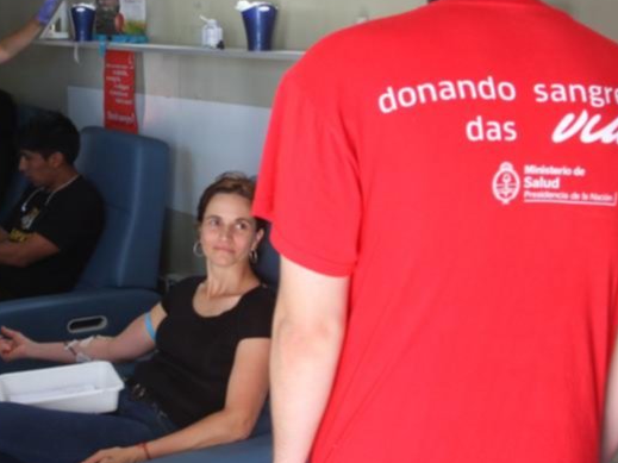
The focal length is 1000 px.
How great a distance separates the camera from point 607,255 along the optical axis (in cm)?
113

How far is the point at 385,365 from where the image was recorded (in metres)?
1.10

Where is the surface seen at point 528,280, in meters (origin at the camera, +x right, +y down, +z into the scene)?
(0.23, 0.05, 1.09)

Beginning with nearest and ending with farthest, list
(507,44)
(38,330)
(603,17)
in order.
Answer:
(507,44) < (603,17) < (38,330)

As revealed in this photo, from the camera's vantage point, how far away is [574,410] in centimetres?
117

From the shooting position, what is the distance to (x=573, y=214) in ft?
3.59

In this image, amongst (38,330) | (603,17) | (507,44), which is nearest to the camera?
(507,44)

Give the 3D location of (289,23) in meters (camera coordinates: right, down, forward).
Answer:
(-0.05, -0.59, 2.83)

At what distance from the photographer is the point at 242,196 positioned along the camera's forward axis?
7.24 ft

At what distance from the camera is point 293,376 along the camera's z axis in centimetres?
113

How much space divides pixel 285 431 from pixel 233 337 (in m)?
0.97

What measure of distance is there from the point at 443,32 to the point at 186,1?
2288mm

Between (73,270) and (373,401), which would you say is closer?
(373,401)

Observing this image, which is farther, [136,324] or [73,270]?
[73,270]

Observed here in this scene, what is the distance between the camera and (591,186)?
1099 mm

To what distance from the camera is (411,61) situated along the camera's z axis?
105 centimetres

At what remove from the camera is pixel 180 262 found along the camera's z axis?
11.2 feet

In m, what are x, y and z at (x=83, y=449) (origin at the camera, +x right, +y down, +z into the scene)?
(-0.45, 0.44, 2.02)

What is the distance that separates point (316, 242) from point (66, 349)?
1.62m

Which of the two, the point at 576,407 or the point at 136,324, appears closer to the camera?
the point at 576,407

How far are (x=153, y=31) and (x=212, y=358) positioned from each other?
1.60m

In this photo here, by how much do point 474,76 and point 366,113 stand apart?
12cm
